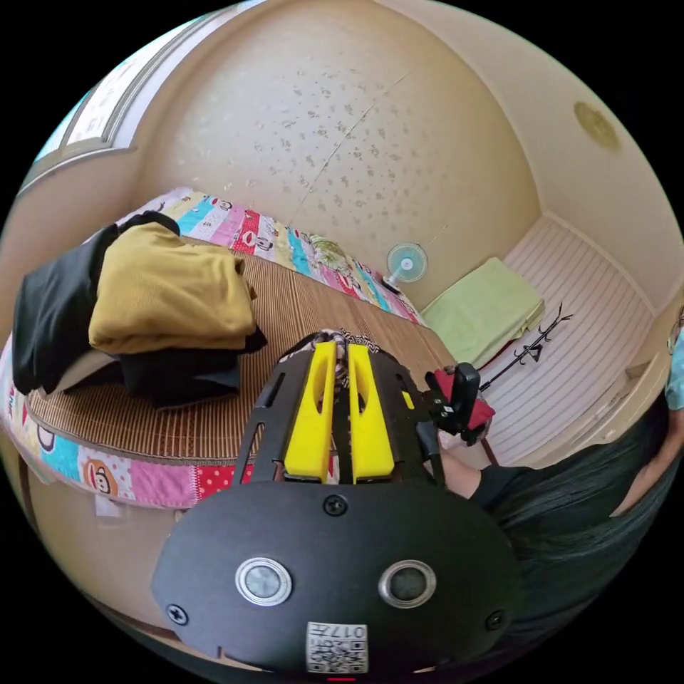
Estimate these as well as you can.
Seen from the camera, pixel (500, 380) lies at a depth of 6.7 ft.
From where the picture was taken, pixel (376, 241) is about 5.3 ft away.
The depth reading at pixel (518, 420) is 5.8 ft.
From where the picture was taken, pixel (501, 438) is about 6.2 ft away.
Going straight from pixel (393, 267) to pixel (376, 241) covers 0.9 ft.
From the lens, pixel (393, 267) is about 5.4 ft away.
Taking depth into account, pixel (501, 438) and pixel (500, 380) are 2.4 ft apart.
